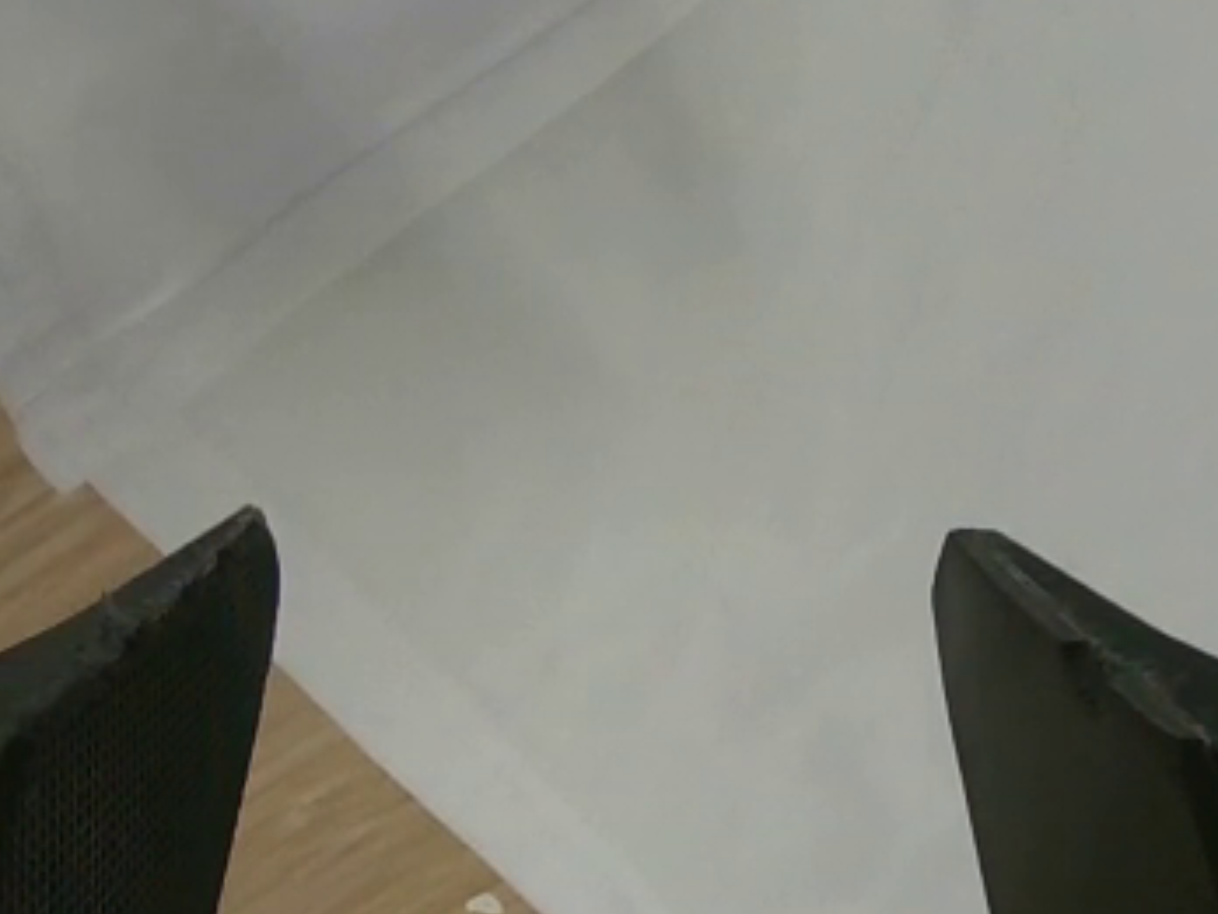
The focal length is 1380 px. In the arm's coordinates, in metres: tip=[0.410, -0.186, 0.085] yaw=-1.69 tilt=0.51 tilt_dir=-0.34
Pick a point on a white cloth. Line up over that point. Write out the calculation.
White cloth: pixel (1216, 183)
Where the gripper would land: (566, 336)
Gap right in the image ≈ 0.103 m
Gap up in the image ≈ 0.021 m
Image right, in the arm's axes = (cos(yaw), sin(yaw)) = (cos(-1.69), sin(-1.69)) = (-0.119, -0.993)
Image up, in the arm's axes = (-sin(yaw), cos(yaw)) = (0.993, -0.119)
Move = gap right × image right + gap up × image up = 0.103 × (-0.119, -0.993) + 0.021 × (0.993, -0.119) = (0.009, -0.105) m
New position = tip + move = (0.410, -0.186) + (0.009, -0.105) = (0.419, -0.291) m
Length of the move = √(0.009² + (-0.105)²) = 0.105 m
Already lined up (within 0.02 m)? 0.105 ≥ 0.02, so no
